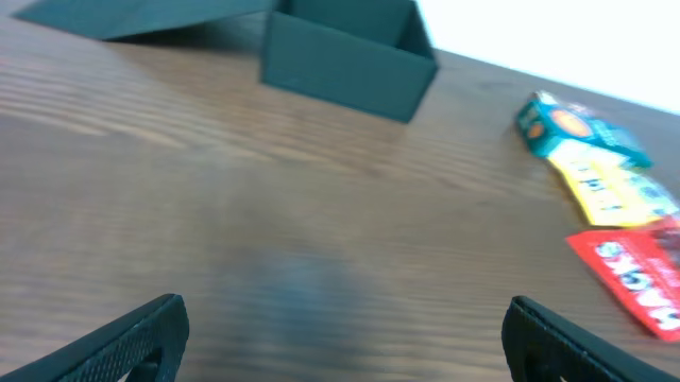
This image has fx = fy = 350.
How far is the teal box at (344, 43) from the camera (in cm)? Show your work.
Actual size ≈ 17.8 cm
Edges: (268, 23), (437, 69)
Size in the image = √((437 − 268)² + (69 − 23)²) = 175 px
Distance = focal length × actual size / size in the image = 350 × 17.8 / 175 = 35.6 cm
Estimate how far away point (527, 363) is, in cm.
8.4
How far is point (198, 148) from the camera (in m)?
0.297
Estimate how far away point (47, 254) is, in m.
0.207
